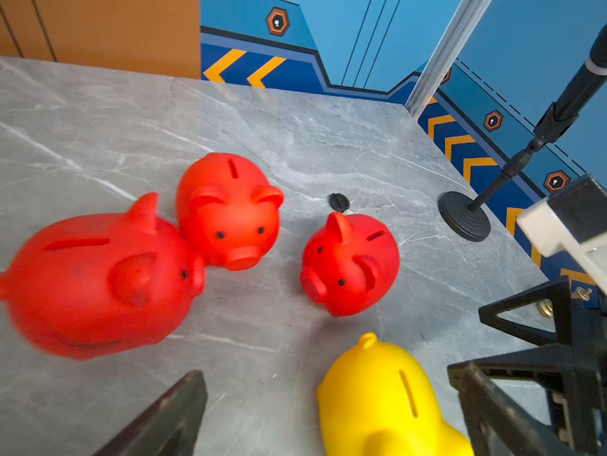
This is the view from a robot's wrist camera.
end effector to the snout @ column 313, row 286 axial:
6 inches
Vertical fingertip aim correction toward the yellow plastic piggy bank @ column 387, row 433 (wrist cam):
down
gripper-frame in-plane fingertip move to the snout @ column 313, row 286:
left 1 inch, then down 3 inches
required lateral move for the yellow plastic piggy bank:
right
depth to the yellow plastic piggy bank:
7 inches
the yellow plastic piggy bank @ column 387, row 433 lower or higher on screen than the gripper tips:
lower
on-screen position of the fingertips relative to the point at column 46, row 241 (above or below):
below
